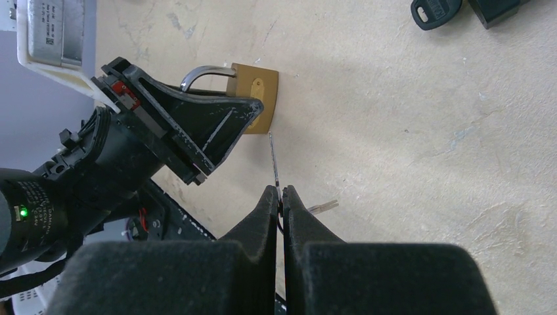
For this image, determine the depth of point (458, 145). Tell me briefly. Point (458, 145) sits 7.8 inches from the camera.
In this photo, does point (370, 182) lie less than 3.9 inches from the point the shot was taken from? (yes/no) No.
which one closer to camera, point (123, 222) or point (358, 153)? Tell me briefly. Of point (358, 153) and point (123, 222), the one nearer the lens is point (358, 153).
